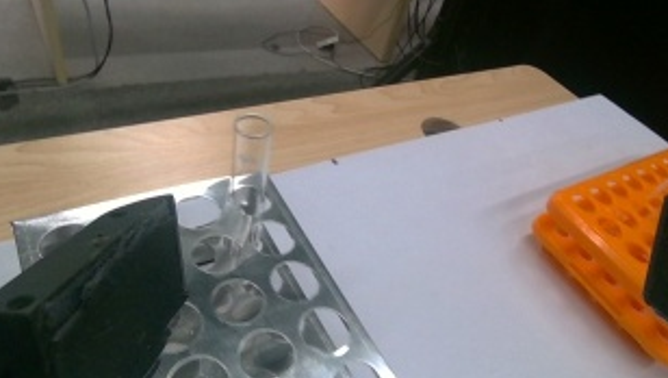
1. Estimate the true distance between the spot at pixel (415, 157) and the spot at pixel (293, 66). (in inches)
Approx. 58.9 inches.
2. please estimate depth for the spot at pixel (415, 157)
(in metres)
Approx. 0.385 metres.
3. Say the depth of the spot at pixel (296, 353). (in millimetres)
Approx. 163 millimetres.
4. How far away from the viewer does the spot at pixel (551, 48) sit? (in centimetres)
Approx. 127.5 centimetres.
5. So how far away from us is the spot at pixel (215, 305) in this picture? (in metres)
Approx. 0.170 metres.
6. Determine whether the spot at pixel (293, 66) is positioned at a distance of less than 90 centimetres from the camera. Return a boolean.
False
